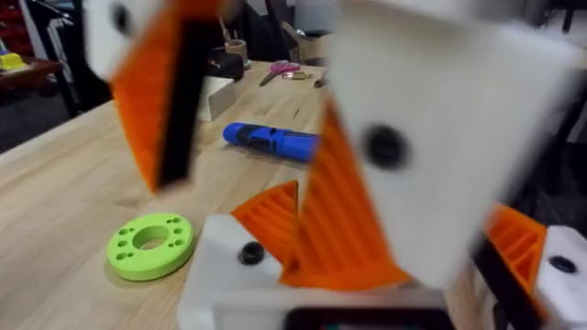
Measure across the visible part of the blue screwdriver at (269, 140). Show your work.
Actual size ≈ 4.3 cm
Edges: (267, 153), (272, 127)
Size in the image = sqrt((272 - 267)^2 + (153 - 127)^2) = 26 px
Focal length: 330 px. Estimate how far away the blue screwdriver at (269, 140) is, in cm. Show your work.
Distance from the camera = focal length * actual size / size in the image = 330 * 4.3 / 26 = 54.6 cm
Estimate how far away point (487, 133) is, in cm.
6.5
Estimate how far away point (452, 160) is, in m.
0.071
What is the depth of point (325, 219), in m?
0.108
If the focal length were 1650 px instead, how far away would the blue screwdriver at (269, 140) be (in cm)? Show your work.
Distance from the camera = focal length * actual size / size in the image = 1650 * 4.3 / 26 = 272.9 cm
